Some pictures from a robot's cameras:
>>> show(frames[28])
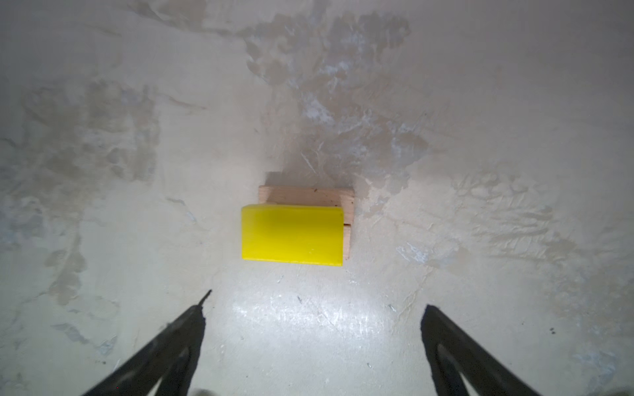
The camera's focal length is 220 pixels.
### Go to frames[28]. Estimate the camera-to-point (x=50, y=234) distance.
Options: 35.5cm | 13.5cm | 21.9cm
21.9cm

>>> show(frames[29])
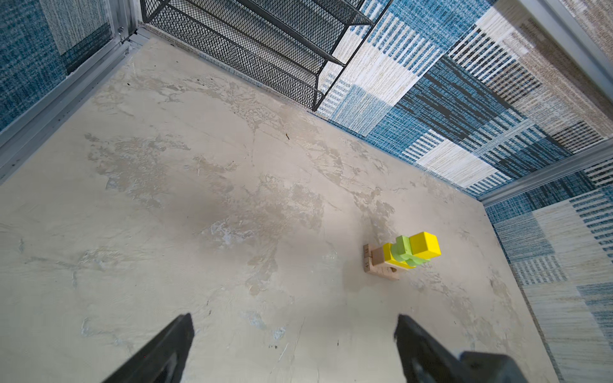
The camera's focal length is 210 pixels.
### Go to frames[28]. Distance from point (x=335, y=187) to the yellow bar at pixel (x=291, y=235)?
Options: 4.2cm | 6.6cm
6.6cm

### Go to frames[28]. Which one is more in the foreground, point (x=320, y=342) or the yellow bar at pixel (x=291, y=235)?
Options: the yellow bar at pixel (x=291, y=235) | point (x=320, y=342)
the yellow bar at pixel (x=291, y=235)

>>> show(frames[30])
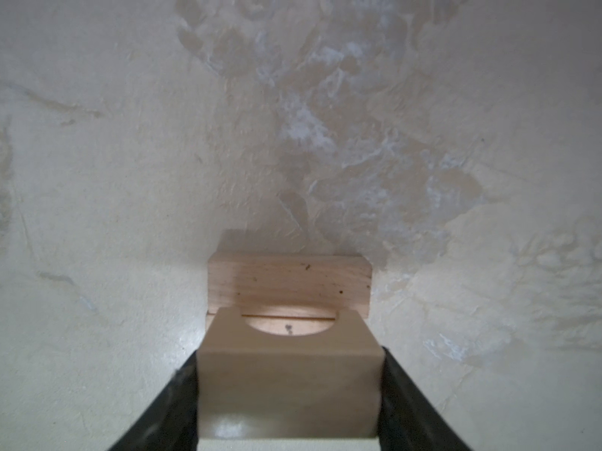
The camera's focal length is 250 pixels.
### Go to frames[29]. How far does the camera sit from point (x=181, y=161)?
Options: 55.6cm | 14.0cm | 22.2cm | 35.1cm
35.1cm

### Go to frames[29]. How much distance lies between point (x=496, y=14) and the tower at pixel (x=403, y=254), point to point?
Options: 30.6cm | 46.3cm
46.3cm

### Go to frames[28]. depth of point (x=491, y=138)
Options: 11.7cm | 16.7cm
16.7cm

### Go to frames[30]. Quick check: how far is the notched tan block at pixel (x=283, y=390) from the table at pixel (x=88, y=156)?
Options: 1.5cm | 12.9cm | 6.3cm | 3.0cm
12.9cm

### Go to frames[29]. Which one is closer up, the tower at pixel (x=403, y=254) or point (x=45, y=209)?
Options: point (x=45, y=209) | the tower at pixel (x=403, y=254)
point (x=45, y=209)

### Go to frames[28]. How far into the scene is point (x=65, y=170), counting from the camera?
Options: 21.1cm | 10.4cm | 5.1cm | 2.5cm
21.1cm

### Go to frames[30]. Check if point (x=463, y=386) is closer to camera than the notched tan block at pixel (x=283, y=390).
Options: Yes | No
No

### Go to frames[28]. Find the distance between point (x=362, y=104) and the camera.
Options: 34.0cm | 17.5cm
17.5cm

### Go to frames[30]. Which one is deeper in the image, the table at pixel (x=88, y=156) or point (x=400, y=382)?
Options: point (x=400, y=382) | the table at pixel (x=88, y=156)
the table at pixel (x=88, y=156)

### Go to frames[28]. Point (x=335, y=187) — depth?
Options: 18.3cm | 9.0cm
18.3cm

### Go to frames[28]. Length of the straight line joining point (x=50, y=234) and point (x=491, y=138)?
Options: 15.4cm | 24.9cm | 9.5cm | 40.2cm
40.2cm

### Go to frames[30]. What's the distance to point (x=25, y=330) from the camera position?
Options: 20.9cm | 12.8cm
12.8cm

